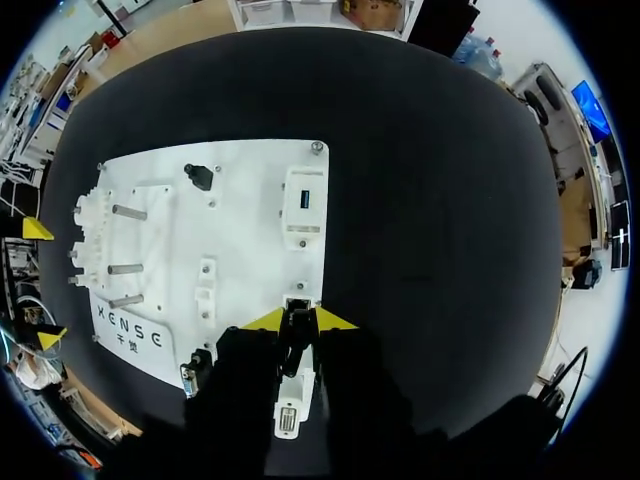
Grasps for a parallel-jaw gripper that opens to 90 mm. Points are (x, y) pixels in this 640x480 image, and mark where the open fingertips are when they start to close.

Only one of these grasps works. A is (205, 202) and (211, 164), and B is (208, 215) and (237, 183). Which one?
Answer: A

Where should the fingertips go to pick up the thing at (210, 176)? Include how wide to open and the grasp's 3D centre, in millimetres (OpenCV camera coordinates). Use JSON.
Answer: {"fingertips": [[186, 178], [232, 189]], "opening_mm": 46, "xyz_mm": [-78, -40, 147]}

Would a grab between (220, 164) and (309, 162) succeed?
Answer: No

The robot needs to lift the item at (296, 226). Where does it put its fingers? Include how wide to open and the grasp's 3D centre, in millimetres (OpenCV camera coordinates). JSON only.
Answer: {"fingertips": [[271, 205], [340, 206]], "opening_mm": 51, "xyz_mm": [-2, -21, 152]}

